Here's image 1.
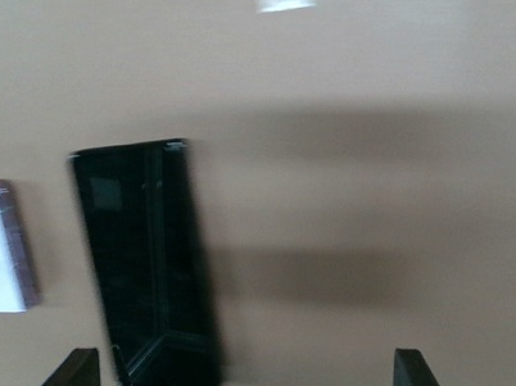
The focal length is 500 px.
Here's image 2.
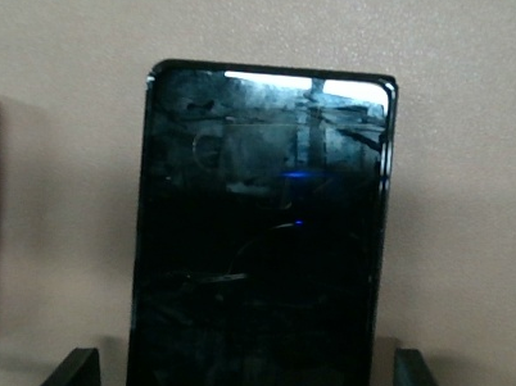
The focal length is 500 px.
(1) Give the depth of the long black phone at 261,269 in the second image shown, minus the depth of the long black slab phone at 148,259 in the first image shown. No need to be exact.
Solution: -0.15 m
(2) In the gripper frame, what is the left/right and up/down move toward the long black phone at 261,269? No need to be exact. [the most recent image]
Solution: right by 0.01 m, up by 0.04 m
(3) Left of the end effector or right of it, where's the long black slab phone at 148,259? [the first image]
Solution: left
